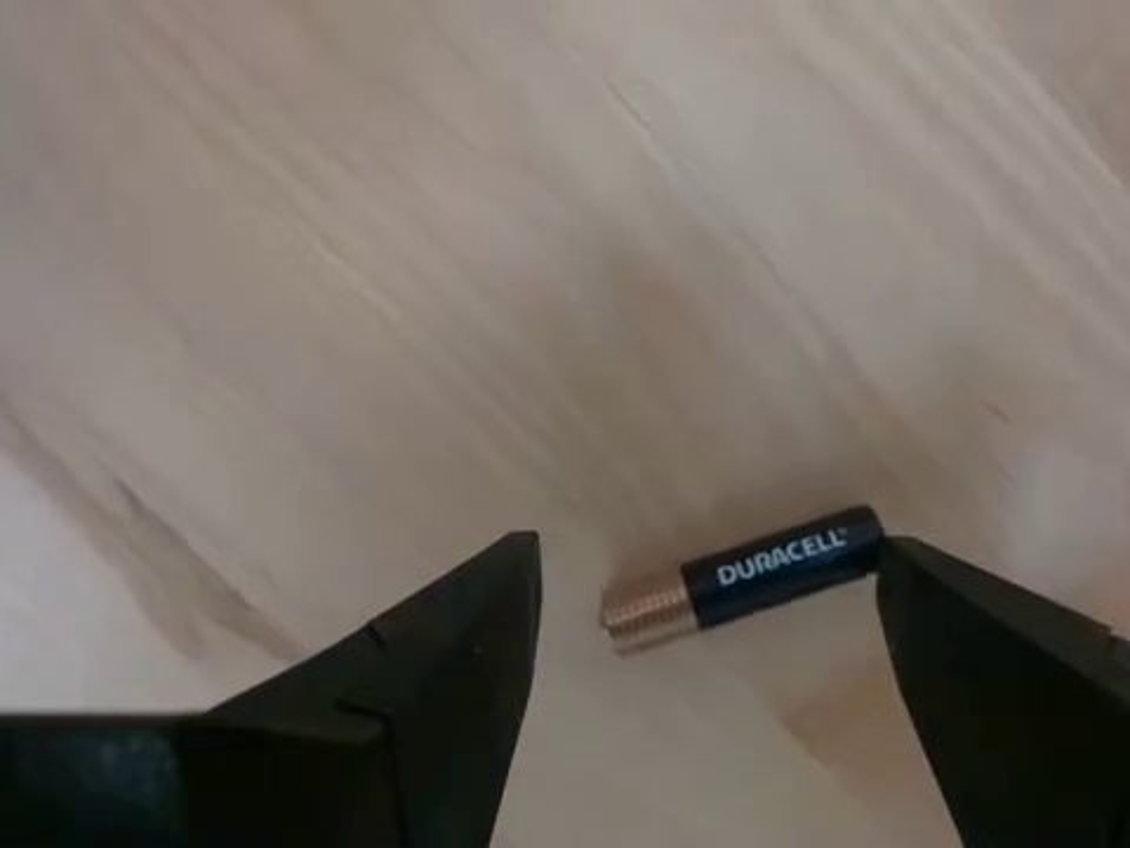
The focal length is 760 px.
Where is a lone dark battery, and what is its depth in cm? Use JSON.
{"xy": [747, 578], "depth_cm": 11.2}
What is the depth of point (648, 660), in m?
0.120
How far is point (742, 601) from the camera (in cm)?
11.2
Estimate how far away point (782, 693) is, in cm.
12.1
